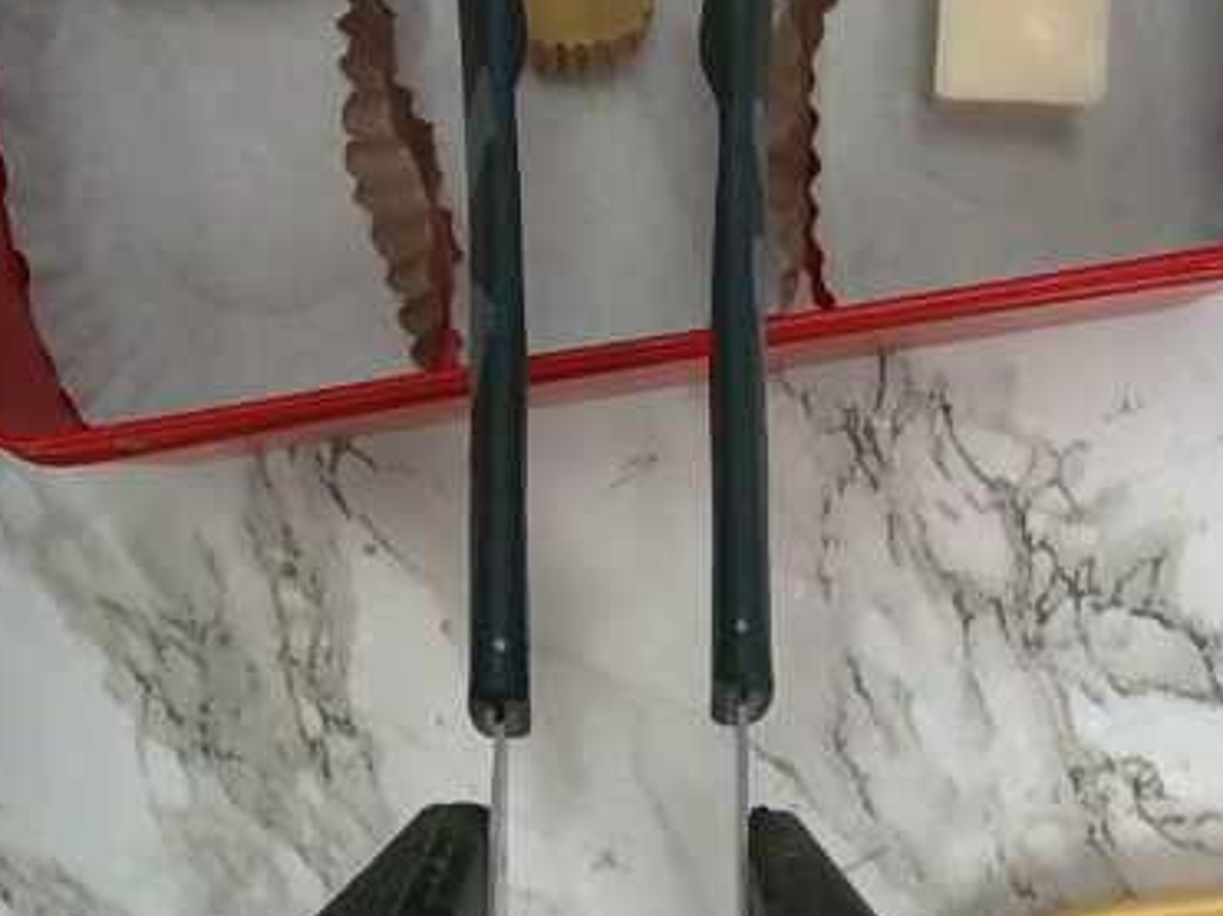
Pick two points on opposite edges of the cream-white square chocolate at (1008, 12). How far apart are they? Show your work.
Physical size ≈ 2.7 cm
Edges: (936, 8), (1107, 19)
Size in the image = sqrt((1107 - 936)^2 + (19 - 8)^2) = 171 px
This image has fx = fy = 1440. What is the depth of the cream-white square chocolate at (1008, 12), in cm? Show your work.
Distance = focal length * physical size / size in the image = 1440 * 2.7 / 171 = 22.7 cm
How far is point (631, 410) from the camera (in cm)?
25.0
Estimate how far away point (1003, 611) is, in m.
0.255
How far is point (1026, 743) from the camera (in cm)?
25.8
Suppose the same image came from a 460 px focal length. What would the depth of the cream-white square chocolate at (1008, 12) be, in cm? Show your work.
Distance = focal length * physical size / size in the image = 460 * 2.7 / 171 = 7.3 cm
